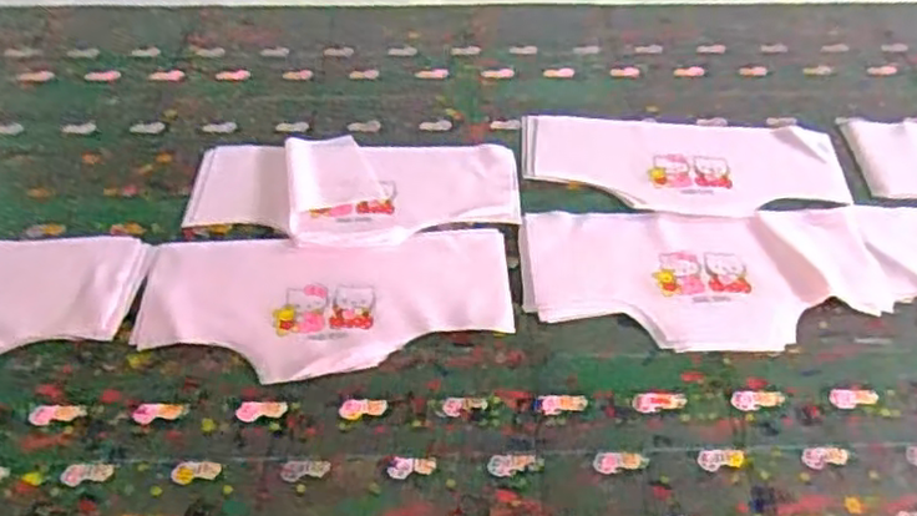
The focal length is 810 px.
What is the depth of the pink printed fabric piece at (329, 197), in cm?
78.3
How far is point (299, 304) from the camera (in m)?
0.678
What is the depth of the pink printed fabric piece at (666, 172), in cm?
81.7
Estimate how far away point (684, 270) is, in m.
0.701
